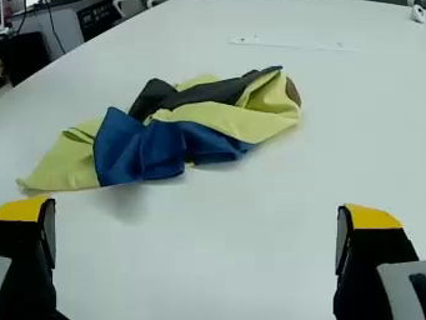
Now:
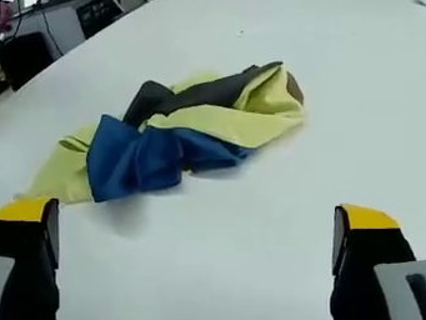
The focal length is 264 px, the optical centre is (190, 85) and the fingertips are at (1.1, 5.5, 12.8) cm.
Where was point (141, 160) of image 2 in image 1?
[145, 151]
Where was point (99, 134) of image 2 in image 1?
[105, 125]
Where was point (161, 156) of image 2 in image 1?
[165, 148]
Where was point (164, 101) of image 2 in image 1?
[168, 98]
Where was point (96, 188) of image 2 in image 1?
[102, 172]
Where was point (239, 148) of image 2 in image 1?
[240, 142]
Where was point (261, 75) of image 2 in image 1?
[262, 78]
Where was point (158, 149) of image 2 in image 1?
[162, 141]
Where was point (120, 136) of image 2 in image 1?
[125, 128]
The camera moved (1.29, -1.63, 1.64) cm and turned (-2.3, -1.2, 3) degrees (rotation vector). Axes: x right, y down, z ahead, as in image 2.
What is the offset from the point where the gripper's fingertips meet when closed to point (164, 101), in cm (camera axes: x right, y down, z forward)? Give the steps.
In image 1: (168, 98)
Lens distortion: small
Corrected for the turn = (168, 98) rotated by (2.3, 1.2, -3) degrees = (174, 88)
Parallax in y = 88 - 101 = -13 px
Pixels from centre = 88 - 85 = 3 px
Depth = (focal length * move down - pixels from centre * move ahead) / parallax = (264 * (-1.63) - 3 * 1.64) / (-13) = (-430.32 - 4.92) / (-13) = -435.24 / (-13) = 33.5 cm
Right of the camera = (x - centre x) * depth / focal length = (164 - 190) * 33.5 / 264 = -3.3 cm
Down from the camera = (y - centre y) * depth / focal length = (101 - 85) * 33.5 / 264 = 2.0 cm
From the fingertips = (right, down, depth) - fingertips = (-3.3, 2.0, 33.5) - (1.1, 5.5, 12.8) = (-4.4, -3.5, 20.7) cm
Between the fingers? no
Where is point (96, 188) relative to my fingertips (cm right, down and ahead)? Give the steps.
In image 1: (102, 172)
Lens distortion: too large to triangulate
Depth by eye ~ 21.6 cm
Right of the camera ~ -8.5 cm
Down from the camera ~ 9.3 cm
From the fingertips = (right, down, depth) - fingertips = (-8.5, 9.3, 21.6) - (1.1, 5.5, 12.8) = (-9.6, 3.8, 8.8) cm
Between the fingers? no
